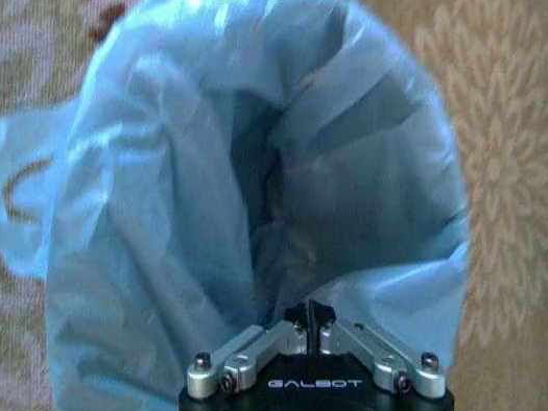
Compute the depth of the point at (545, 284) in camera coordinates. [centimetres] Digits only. 60.3
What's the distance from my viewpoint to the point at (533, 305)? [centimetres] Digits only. 59.7
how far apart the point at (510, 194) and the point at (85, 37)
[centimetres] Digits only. 64.8
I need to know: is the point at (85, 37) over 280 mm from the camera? Yes.
